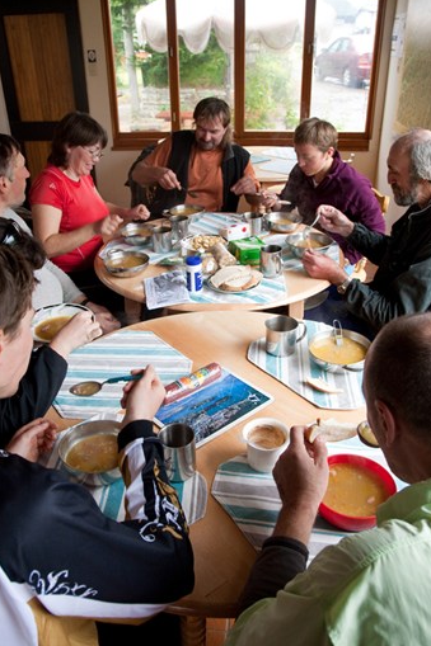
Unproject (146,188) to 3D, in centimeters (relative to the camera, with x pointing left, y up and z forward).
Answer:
(48, 94, 349)

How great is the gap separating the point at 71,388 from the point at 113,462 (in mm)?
397

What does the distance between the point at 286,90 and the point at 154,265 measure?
3755mm

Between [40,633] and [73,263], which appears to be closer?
[40,633]

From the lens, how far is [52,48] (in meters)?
5.15

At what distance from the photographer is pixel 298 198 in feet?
10.1

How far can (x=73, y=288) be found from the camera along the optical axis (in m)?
2.46

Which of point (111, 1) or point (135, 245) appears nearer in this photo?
point (135, 245)

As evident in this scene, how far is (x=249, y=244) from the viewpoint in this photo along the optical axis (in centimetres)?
238

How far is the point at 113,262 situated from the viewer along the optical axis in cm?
237

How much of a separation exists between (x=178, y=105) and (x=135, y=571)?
5.31 metres

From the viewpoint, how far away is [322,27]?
4.96 m

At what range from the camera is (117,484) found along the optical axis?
3.68ft

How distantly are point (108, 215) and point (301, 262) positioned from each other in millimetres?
1091

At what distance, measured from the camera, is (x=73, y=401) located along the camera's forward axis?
142cm

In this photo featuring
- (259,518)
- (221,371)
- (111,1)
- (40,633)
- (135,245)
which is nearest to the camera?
(40,633)

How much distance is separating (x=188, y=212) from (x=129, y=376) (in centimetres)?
171

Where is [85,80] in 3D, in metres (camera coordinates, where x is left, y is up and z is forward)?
(1.36, 2.54, 5.22)

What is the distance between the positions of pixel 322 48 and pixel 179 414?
493cm

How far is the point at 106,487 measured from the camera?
3.65 feet

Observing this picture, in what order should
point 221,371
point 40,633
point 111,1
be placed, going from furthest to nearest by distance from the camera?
point 111,1
point 221,371
point 40,633

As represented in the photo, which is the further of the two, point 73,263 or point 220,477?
point 73,263

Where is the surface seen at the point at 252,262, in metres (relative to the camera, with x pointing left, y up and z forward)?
(-0.17, 0.28, 2.30)
